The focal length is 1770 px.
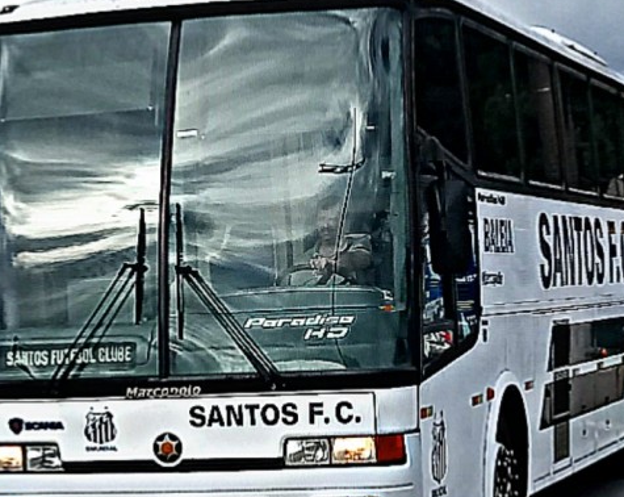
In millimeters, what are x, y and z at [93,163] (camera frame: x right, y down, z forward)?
(-1172, -455, 9505)

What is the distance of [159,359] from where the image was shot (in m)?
9.17

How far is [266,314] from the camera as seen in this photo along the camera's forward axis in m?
9.13

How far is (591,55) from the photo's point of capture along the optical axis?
1494cm

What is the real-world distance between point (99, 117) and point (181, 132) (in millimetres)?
495

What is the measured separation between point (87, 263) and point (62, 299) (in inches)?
9.0

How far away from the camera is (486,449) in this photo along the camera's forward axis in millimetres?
10602

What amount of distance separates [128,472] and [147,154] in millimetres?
1680

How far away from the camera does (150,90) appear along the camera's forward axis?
950 cm

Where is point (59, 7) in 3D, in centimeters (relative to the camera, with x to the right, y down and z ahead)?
(-141, -134, 987)

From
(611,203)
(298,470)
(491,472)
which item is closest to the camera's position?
(298,470)

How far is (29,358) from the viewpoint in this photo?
9406mm

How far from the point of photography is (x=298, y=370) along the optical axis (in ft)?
29.6

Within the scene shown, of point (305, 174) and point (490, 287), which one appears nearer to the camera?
point (305, 174)

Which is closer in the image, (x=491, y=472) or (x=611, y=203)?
(x=491, y=472)

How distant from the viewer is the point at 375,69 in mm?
9364

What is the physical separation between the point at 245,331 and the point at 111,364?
735 mm

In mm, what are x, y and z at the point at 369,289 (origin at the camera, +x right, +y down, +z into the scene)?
(299, 214, 9141)

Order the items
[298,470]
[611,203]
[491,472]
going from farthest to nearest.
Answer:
[611,203] > [491,472] > [298,470]

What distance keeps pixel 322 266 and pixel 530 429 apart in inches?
121

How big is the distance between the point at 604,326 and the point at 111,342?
244 inches

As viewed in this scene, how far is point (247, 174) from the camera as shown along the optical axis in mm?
9320
